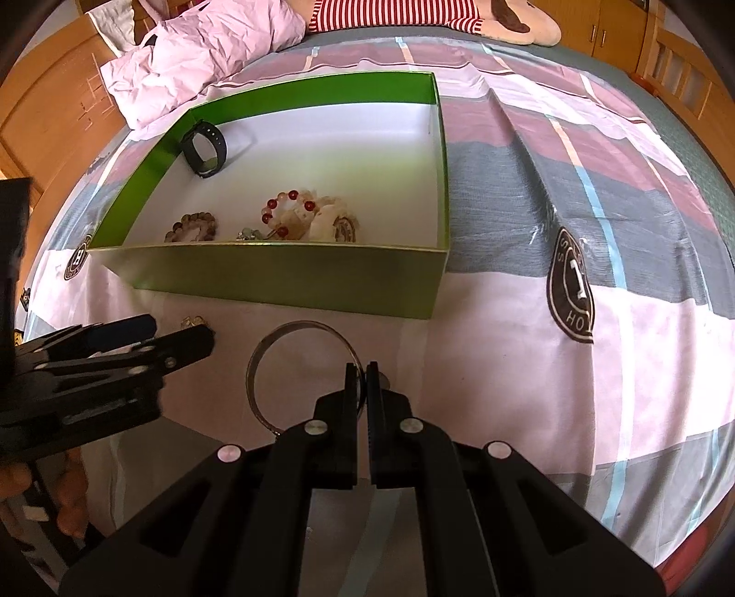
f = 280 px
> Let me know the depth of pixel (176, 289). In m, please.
0.190m
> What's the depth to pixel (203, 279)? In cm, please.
16.3cm
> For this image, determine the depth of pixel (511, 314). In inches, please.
6.4in
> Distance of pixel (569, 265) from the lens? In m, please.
0.145m
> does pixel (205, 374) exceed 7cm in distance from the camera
yes
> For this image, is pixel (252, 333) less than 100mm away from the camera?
no
